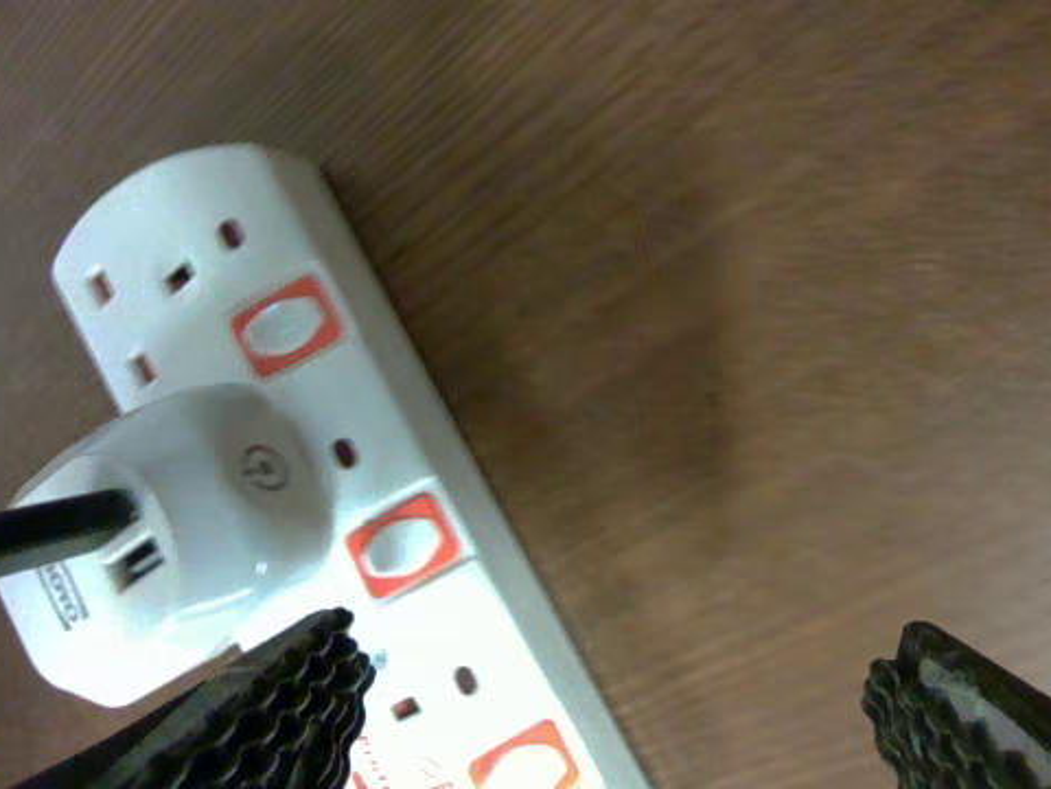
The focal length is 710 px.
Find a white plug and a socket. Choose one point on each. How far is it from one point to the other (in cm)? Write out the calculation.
White plug: at (176, 527), depth ≈ 12.2 cm
Socket: at (408, 474), depth ≈ 15.2 cm
Gap in the image plane ≈ 3.2 cm
Depth gap = 15.2 - 12.2 = 3.0 cm
Straight-line distance = sqrt(gap in the image plane^2 + depth gap^2) = sqrt(3.2^2 + 3.0^2) = 4.4 cm
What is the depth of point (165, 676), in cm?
13.9
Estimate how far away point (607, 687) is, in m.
0.17
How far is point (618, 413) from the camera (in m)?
0.16
